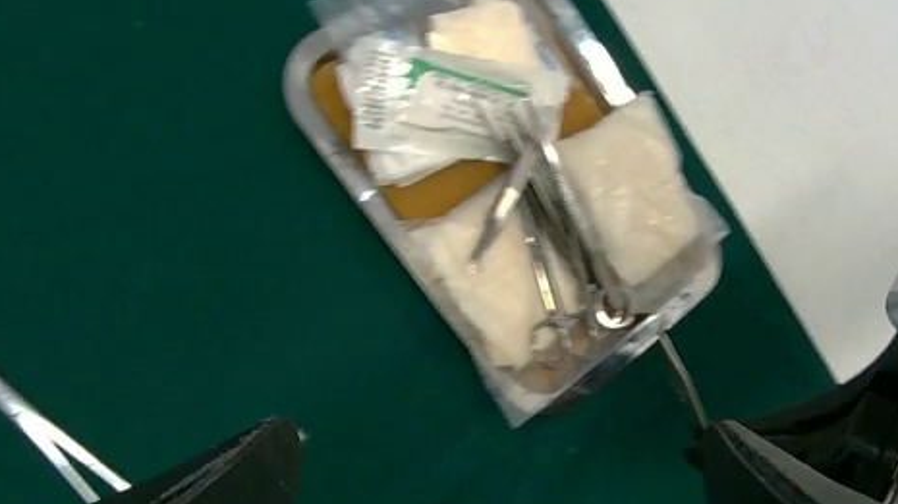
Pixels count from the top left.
If you want to line up with the tweezers at <41, 431>, is it a left or a right move? left
How far does the hand have to reach forward to get level with the tweezers at <41, 431>? I need it in meters. about 0.111 metres
